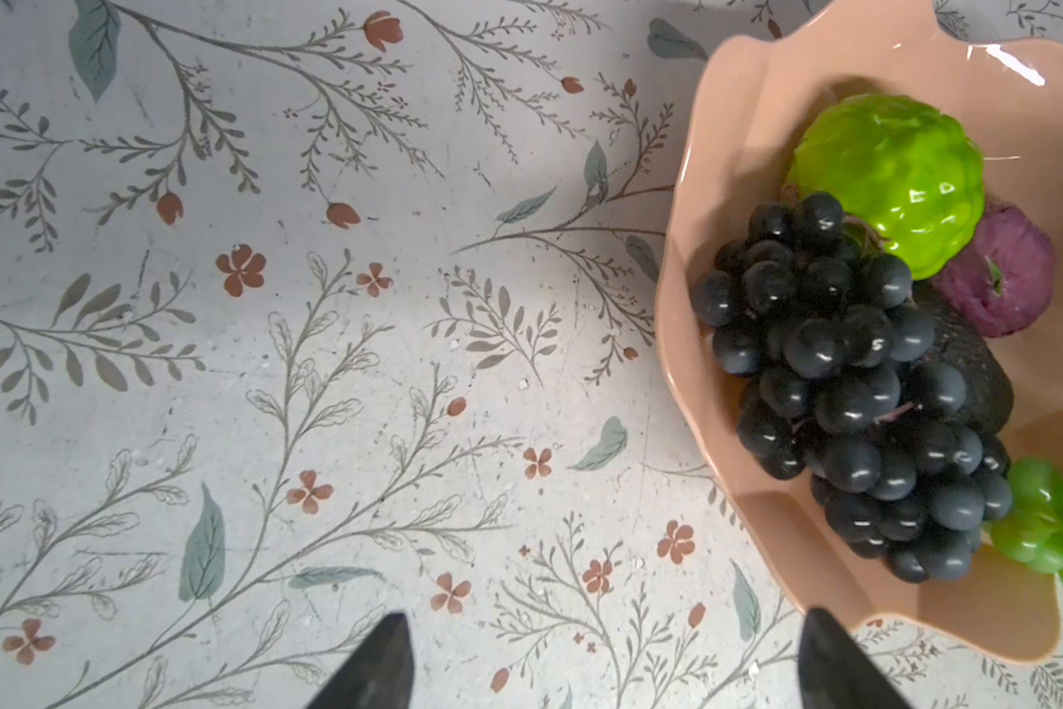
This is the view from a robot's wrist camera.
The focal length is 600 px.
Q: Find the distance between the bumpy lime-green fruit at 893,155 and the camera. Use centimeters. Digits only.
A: 21.9
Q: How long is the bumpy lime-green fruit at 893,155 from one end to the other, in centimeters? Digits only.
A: 7.1
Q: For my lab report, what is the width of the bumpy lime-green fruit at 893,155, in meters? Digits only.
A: 0.050
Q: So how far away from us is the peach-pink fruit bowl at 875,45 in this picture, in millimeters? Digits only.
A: 258
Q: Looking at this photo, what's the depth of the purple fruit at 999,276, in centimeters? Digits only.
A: 24.6
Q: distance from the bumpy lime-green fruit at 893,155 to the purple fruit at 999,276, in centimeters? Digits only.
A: 7.5
